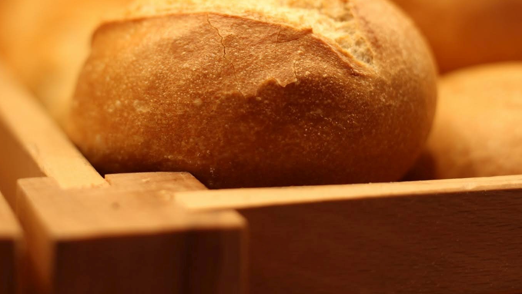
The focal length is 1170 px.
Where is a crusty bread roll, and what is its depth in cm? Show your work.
Position in the image: (257, 77)
Edge pixels: (80, 80), (435, 74)
Size in the image = √((435 − 80)² + (80 − 74)²) = 355 px
Actual size ≈ 9.5 cm
Depth = focal length × actual size / size in the image = 1170 × 9.5 / 355 = 31.3 cm
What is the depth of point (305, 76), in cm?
30.5
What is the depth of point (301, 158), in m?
0.305
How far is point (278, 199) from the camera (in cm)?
28.1
